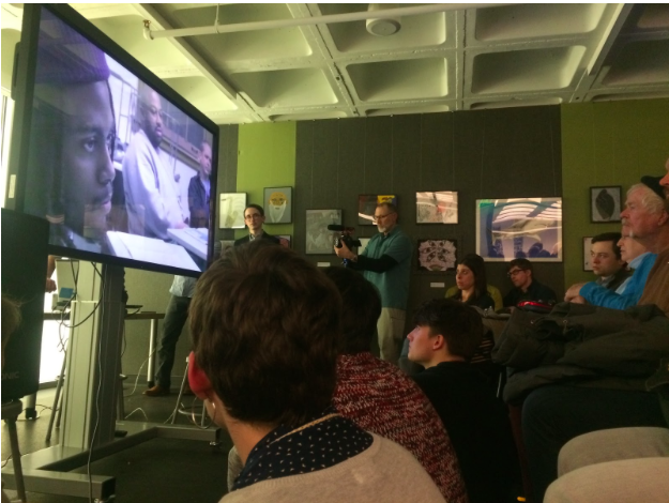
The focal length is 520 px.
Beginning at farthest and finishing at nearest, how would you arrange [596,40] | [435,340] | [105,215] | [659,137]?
[659,137]
[596,40]
[105,215]
[435,340]

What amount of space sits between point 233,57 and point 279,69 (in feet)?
1.20

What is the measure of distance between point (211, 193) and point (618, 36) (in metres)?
2.88

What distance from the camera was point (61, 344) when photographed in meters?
2.92

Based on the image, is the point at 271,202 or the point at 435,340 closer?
the point at 435,340

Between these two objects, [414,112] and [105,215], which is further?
[414,112]

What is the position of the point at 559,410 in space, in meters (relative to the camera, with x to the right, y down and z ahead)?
(0.65, 0.46, 1.51)

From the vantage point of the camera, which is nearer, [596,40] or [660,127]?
[596,40]

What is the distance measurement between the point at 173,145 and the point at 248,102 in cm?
216

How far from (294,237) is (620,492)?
4444mm

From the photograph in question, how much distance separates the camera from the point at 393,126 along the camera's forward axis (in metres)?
4.99

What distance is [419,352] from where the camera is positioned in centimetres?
180

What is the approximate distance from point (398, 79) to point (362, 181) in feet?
3.28

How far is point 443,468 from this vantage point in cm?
106

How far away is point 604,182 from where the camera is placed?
452 centimetres

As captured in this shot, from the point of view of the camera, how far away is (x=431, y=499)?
23.5 inches

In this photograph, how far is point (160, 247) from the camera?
259cm

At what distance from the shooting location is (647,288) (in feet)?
5.76

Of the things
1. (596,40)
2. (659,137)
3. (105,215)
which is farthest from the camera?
(659,137)

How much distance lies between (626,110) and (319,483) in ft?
16.3

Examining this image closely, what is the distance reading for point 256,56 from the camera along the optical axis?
3.96 meters

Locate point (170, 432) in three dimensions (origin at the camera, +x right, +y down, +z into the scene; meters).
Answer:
(-0.89, 0.99, 2.85)

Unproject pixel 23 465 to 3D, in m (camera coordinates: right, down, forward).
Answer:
(-1.25, 0.85, 2.09)
